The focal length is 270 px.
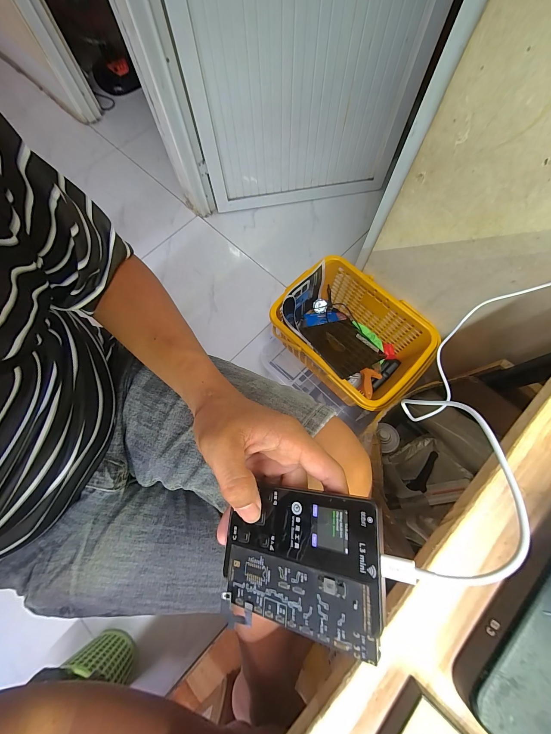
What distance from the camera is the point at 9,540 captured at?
262 millimetres

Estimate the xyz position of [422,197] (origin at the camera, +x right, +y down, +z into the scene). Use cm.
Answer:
(24.2, -27.9, 44.3)

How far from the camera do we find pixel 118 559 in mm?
329

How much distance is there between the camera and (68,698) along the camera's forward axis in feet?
0.833

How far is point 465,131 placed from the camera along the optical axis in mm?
343

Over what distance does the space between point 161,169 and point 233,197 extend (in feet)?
1.261

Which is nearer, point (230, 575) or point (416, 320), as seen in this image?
point (230, 575)

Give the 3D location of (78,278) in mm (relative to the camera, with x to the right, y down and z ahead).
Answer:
(-186, -84, 255)

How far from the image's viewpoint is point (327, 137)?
1.017 m

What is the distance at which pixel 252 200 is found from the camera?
1123 millimetres

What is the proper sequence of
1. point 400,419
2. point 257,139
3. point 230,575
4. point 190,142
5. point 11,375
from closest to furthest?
point 230,575
point 11,375
point 400,419
point 190,142
point 257,139

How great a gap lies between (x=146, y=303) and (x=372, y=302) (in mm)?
574

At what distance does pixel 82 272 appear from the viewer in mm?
249

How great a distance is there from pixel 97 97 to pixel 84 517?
1.837m

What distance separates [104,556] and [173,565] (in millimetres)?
82

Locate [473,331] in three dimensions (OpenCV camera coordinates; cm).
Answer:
(40.4, -7.3, 54.9)

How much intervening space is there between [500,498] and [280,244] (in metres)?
1.183

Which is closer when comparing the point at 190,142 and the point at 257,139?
the point at 190,142

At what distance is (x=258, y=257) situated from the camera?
1180 millimetres

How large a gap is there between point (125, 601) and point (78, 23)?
74.98 inches

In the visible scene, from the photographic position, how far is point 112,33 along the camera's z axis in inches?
42.11

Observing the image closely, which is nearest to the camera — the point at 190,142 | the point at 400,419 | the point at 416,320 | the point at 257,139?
the point at 416,320
